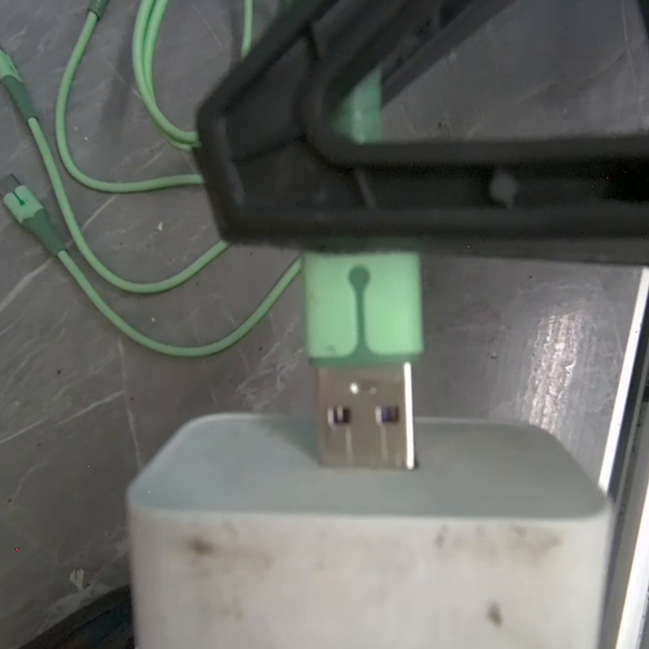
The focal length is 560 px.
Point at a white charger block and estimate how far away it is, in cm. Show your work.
Pixel: (368, 615)
Endpoints: (138, 640), (596, 640)
Span in the image = 596 − 138 = 458 px
Physical span ≈ 5.0 cm
Distance = focal length × physical span ÷ span in the image = 560 × 5.0 ÷ 458 = 6.1 cm
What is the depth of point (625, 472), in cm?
23.4
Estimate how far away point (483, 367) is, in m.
0.233
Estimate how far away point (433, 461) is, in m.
0.070
